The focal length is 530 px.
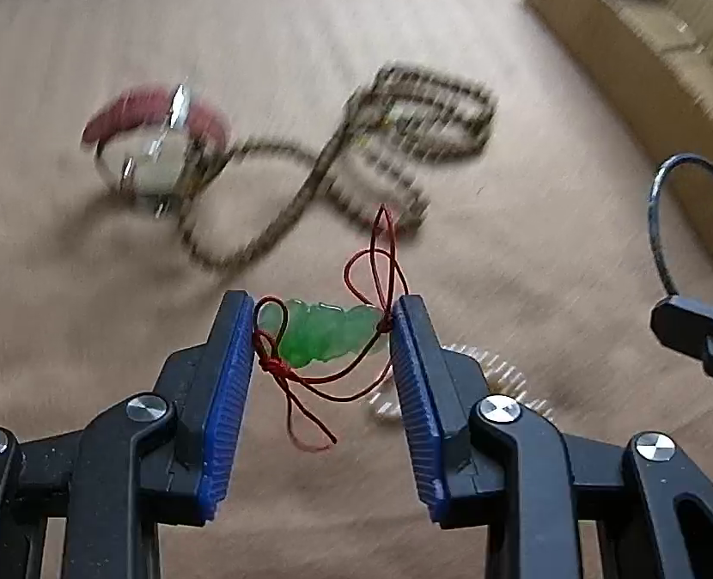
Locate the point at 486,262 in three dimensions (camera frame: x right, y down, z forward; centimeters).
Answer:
(6.0, -1.1, 24.1)

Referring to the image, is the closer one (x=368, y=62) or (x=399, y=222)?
(x=399, y=222)

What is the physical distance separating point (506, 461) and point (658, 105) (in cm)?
26.8

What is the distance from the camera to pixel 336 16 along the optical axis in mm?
301

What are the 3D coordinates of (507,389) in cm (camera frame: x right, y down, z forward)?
(6.3, 4.4, 21.4)

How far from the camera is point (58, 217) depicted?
0.217m

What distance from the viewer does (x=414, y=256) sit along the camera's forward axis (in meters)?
0.238

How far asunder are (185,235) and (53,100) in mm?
120

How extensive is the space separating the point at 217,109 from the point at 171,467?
223 millimetres

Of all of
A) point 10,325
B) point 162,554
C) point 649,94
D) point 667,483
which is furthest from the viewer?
point 649,94

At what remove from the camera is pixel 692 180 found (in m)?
0.254

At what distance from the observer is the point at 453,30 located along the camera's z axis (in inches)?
12.25

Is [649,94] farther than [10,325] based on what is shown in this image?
Yes

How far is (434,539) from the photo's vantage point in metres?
0.191

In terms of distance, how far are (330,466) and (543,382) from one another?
0.318 feet

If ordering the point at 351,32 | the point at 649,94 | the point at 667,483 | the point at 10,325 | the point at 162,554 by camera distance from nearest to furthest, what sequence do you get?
the point at 667,483
the point at 162,554
the point at 10,325
the point at 649,94
the point at 351,32

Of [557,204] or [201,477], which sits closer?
[201,477]

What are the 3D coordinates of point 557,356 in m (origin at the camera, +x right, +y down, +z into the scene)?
(0.090, 0.033, 0.227)

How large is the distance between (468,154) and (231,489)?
196mm

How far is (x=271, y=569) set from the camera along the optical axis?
0.179 m

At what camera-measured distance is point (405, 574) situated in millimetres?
184

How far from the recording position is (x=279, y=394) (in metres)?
0.206

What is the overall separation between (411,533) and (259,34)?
0.275 metres
